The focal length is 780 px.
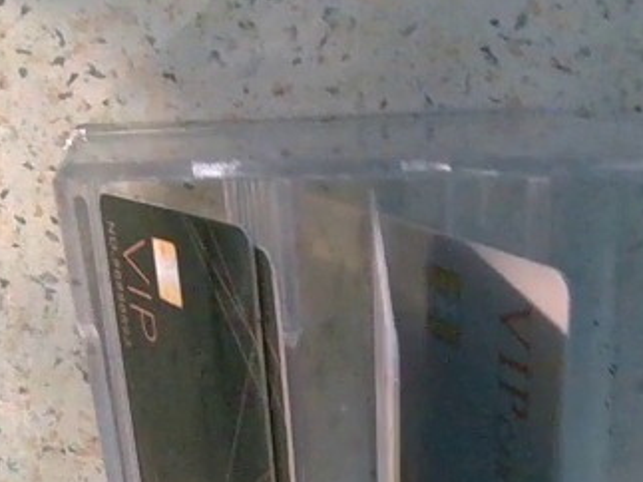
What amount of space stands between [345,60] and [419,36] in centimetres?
1.4

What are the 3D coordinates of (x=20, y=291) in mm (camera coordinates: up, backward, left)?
(-11, -168, 63)

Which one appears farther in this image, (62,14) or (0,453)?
(0,453)

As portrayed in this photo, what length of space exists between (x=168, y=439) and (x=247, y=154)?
5.5cm

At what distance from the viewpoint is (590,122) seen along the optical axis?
146 mm

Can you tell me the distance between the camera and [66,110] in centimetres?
15.8

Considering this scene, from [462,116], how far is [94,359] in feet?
0.30

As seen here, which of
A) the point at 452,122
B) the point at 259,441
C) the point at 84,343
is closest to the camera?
the point at 259,441

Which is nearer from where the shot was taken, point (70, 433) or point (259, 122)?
point (259, 122)

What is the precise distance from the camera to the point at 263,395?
115mm

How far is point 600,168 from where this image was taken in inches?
5.66

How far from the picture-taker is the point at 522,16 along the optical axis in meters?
0.14

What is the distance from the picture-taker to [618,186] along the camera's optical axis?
5.84 inches

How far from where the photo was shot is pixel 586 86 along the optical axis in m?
0.15

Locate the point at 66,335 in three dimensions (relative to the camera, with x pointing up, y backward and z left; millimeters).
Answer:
(-20, -169, 54)

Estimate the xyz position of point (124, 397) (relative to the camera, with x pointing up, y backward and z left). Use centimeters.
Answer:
(-3.4, -17.0, 4.3)

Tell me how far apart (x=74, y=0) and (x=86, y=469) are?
9.9 centimetres

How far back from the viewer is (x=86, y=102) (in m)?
0.16

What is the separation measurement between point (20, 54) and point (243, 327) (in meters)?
0.08

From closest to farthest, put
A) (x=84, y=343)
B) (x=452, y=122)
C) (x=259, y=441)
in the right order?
(x=259, y=441), (x=452, y=122), (x=84, y=343)

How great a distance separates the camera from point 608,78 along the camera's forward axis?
14.5 cm

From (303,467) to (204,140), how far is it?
6.8 centimetres

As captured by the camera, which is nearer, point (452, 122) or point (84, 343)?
point (452, 122)
